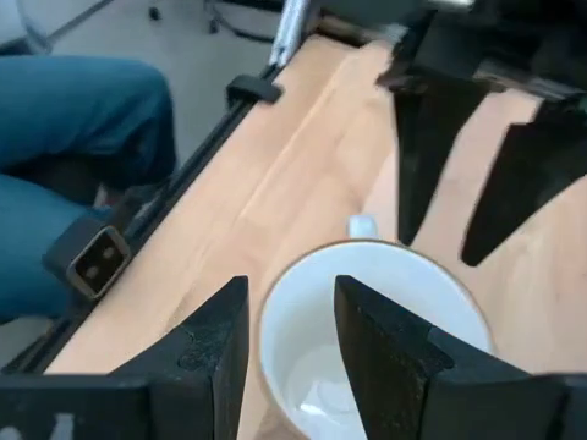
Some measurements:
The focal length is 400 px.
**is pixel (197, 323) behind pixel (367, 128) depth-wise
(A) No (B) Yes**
A

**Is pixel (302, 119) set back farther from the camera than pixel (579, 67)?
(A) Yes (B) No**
A

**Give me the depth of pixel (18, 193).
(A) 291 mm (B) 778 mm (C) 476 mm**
C

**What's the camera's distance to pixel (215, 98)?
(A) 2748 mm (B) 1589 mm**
B

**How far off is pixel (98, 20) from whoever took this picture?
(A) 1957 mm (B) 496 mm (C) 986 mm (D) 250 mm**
A

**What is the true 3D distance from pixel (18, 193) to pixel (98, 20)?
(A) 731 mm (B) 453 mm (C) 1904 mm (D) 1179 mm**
C

